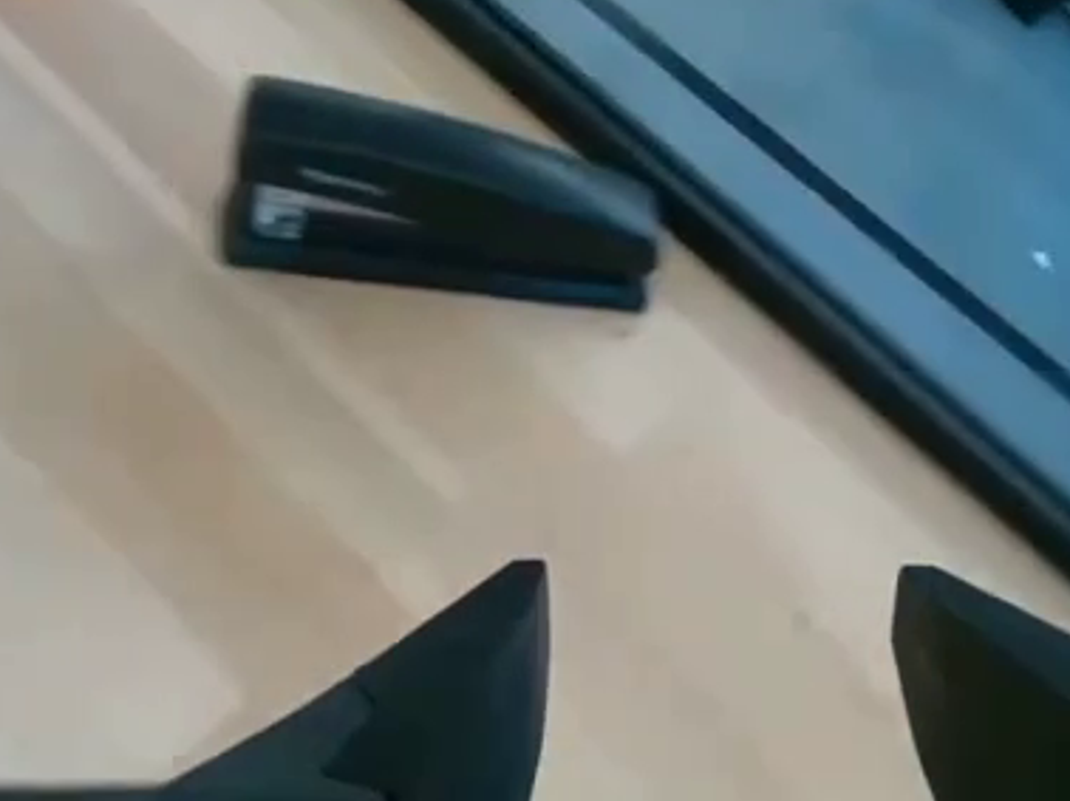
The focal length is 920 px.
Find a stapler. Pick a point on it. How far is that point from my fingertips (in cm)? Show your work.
Where the fingertips would meet: at (711, 625), depth: about 10.9 cm
Stapler: at (440, 216), depth: about 31.1 cm
Forward = object depth - fingertip depth = 31.1 - 10.9 = 20.2 cm
Right of the fingertips: about -7.2 cm
Down from the fingertips: about -10.4 cm
Total distance = sqrt(forward^2 + right^2 + down^2) = sqrt(20.2^2 + (-7.2)^2 + (-10.4)^2) = 23.8 cm
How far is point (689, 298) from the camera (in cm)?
37.5
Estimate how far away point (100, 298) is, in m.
0.295
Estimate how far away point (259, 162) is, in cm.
28.5
